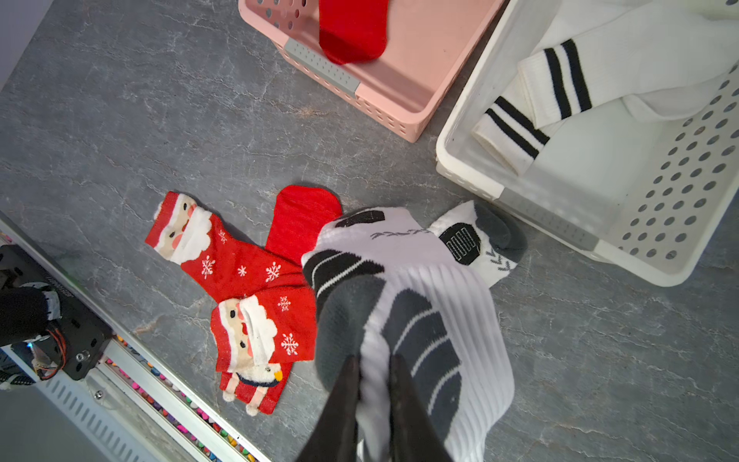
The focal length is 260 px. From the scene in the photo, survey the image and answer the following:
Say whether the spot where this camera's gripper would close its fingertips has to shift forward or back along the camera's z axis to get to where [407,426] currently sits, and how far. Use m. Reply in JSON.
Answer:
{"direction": "back", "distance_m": 0.033}

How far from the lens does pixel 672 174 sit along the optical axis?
239 mm

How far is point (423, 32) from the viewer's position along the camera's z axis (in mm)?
302

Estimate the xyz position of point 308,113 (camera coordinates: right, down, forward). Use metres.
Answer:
(-0.077, -0.127, 0.317)

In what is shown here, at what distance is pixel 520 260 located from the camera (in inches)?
11.15

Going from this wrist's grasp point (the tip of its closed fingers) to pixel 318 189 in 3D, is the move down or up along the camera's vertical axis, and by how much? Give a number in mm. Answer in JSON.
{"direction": "up", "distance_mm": 89}

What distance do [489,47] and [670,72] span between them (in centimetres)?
18.7

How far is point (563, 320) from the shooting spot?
27.5 cm

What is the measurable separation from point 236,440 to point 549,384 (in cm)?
36.0

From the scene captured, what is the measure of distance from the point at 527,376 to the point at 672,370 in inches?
5.51

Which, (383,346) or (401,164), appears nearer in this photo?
(383,346)

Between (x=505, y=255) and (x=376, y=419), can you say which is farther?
(x=505, y=255)

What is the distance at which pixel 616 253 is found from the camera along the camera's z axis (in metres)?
0.199

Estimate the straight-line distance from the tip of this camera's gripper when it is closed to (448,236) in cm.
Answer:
20.8

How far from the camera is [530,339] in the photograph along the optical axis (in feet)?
0.912

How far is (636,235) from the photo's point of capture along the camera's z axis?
0.798ft

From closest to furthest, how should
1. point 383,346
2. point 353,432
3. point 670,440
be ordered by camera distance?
point 353,432 < point 383,346 < point 670,440

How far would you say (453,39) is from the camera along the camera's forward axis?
11.73 inches

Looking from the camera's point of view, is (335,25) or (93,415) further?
(93,415)

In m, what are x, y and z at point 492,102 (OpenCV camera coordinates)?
(0.136, -0.127, 0.290)

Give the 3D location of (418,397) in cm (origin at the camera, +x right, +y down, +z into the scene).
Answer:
(1.3, 4.6, 7.4)

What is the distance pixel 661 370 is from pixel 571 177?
203 millimetres

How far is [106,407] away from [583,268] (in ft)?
1.931

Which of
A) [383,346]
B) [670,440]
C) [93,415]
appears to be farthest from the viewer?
[93,415]

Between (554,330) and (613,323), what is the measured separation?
59 mm

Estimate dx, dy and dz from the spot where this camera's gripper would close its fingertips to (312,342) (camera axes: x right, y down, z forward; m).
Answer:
(-0.067, 0.074, 0.197)

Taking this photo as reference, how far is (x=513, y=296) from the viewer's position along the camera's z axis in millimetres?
283
